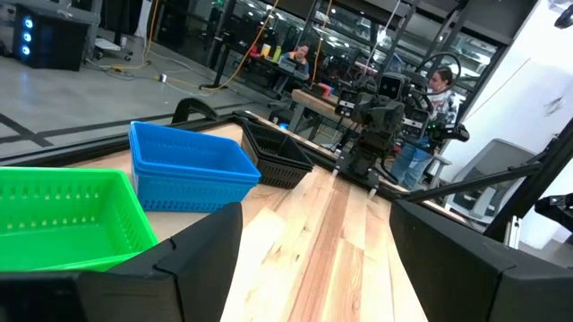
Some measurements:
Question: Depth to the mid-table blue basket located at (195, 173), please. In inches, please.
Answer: 13.3 inches.

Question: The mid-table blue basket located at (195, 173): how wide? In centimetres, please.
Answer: 15.4 centimetres.

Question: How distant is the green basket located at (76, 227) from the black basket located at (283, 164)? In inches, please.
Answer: 12.3 inches.

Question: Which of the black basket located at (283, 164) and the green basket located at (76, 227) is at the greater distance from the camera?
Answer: The black basket.

